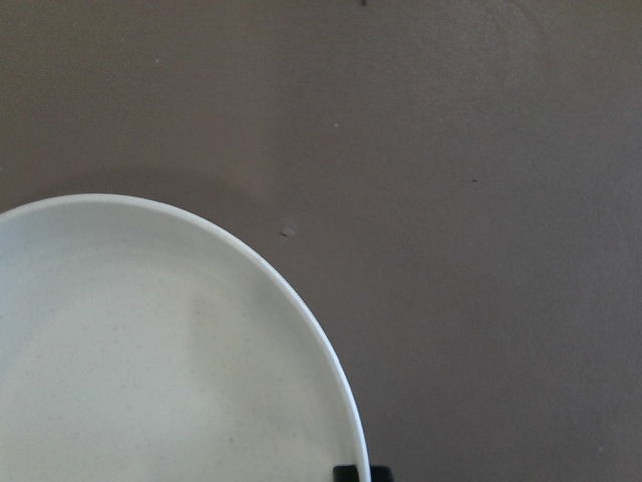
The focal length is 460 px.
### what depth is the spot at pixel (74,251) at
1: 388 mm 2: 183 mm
2

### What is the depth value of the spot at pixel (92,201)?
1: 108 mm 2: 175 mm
2

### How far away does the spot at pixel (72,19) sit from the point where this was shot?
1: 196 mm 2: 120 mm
1

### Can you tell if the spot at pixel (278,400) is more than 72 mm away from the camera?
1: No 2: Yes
2

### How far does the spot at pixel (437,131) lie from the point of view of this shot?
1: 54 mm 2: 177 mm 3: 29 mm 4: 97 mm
2

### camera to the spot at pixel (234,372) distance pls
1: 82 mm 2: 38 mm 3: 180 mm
3

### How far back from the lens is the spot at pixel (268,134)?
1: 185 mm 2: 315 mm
1

